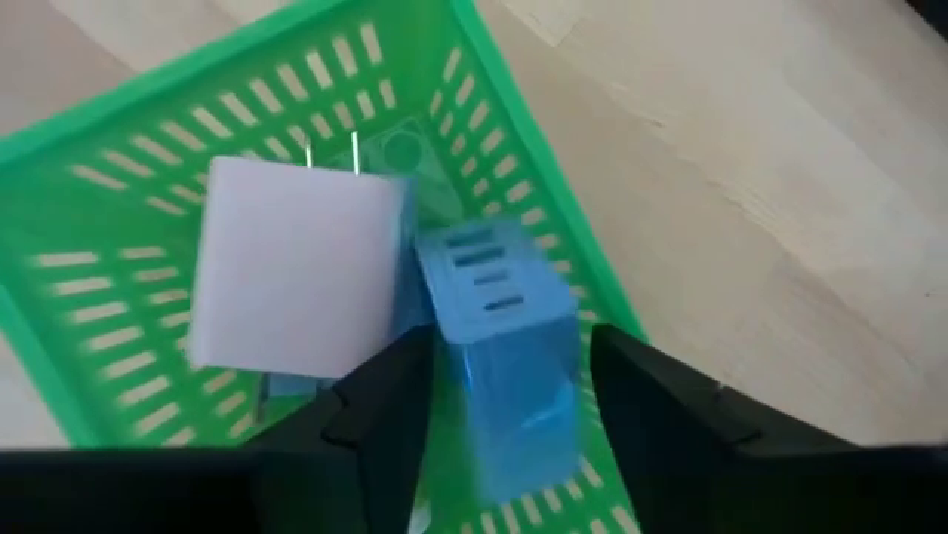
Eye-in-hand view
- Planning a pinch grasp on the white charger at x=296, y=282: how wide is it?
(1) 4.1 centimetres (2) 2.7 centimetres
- 1
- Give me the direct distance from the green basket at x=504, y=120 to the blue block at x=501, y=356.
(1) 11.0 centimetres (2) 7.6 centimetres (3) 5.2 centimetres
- 3
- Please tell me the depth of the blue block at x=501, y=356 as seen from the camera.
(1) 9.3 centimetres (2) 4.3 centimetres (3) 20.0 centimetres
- 1
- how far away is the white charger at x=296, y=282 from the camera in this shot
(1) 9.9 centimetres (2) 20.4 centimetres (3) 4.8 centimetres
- 1
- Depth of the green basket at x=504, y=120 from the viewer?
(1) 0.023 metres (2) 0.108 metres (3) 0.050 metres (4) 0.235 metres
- 2
